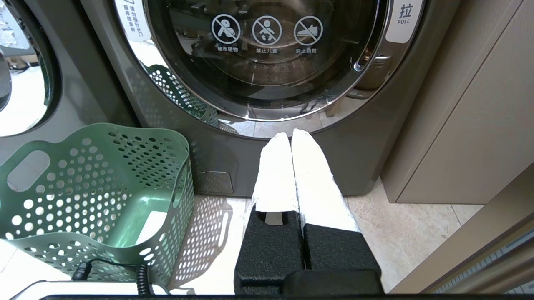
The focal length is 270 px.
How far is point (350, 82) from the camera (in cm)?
54.7
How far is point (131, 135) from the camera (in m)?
0.692
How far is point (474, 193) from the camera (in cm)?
82.9
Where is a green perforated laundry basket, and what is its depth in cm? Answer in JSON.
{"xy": [124, 166], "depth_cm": 79.0}
